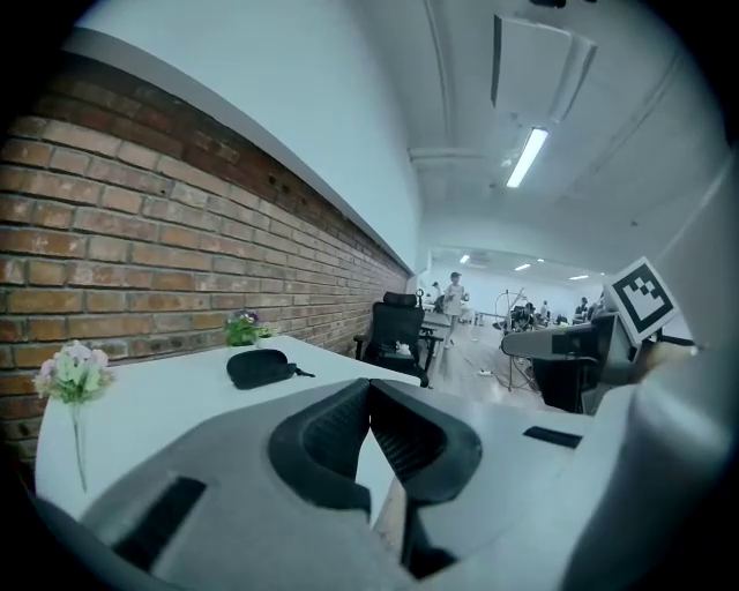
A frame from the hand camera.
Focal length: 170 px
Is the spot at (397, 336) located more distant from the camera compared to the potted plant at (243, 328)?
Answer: Yep.
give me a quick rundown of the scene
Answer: A gripper with black ribbed fingers is over a white table next to a brick wall, with flowers and a dark case on the table. Behind it is a large bright room with an office chair, equipment and a few people in the background.
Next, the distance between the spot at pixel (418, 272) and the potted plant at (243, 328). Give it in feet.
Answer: 11.3
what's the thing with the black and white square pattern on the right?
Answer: A fiducial marker tag
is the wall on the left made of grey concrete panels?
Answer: No, the left wall is reddish-brown brick, with a plain pale section above it.
